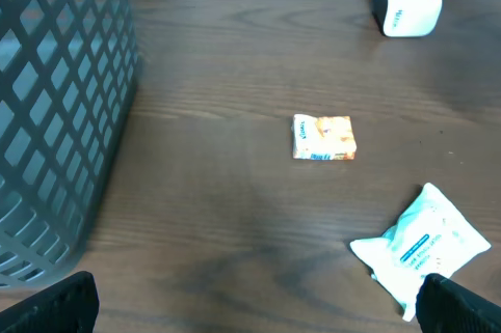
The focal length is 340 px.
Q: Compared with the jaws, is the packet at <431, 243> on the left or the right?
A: right
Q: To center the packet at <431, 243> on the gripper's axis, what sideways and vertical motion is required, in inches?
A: 6.8 inches right, 5.3 inches down.
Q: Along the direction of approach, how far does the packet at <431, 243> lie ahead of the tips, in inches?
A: Approximately 7.6 inches.
